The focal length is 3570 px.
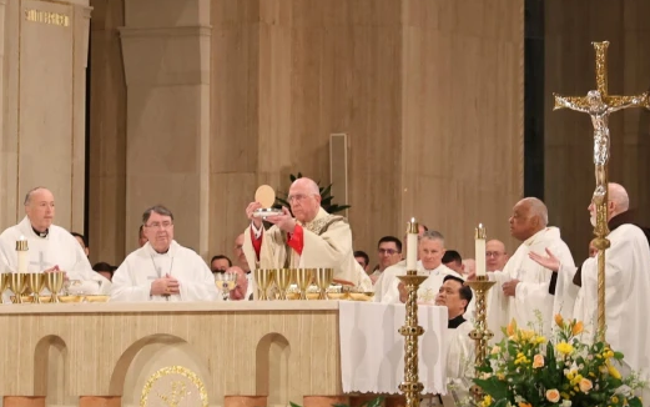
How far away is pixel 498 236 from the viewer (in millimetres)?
35066

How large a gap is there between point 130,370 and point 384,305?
139cm

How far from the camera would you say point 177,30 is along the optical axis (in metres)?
33.6

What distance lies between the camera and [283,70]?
34217 mm

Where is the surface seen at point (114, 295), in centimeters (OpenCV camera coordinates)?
(-130, 57, 2200)

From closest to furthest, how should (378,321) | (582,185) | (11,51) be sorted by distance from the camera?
(378,321)
(11,51)
(582,185)

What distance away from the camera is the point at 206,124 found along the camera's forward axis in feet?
111

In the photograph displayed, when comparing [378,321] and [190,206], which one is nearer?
[378,321]

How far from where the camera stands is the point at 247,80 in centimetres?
3362

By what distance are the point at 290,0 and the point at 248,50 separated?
0.91 meters

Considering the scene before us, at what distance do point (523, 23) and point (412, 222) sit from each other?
1917 centimetres

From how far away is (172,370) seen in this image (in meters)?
18.5

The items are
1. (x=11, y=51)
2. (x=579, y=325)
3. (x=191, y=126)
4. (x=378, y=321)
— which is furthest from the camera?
(x=191, y=126)

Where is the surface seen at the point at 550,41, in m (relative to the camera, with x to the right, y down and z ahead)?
(2.59, -1.86, 40.97)

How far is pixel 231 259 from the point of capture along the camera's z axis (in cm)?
3297

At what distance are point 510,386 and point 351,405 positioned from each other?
13.1ft

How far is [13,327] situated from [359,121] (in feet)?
50.4

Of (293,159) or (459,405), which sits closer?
(459,405)

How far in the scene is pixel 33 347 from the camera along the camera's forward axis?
1881cm

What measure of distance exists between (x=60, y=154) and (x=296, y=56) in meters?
5.60

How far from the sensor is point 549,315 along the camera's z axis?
21.7 m

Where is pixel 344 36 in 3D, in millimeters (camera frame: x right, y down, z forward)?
(192, -1600, 34280)

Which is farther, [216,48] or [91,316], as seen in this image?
[216,48]
